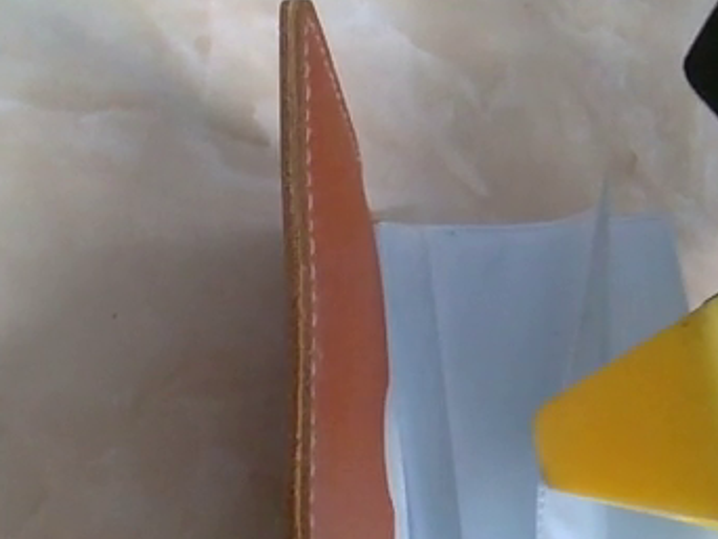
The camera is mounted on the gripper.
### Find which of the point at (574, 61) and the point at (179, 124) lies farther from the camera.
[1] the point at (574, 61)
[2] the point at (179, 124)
[1]

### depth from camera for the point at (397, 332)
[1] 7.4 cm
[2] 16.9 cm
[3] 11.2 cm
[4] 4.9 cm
[2]

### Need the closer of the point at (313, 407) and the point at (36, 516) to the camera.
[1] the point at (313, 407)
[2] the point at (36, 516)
[1]

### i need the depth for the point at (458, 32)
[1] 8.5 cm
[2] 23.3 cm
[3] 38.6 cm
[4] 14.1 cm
[2]

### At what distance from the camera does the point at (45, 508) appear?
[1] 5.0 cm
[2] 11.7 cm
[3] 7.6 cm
[2]

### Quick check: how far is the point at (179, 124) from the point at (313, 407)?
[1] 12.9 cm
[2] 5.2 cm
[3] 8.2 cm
[3]

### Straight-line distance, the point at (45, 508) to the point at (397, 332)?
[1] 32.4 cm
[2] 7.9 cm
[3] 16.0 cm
[2]

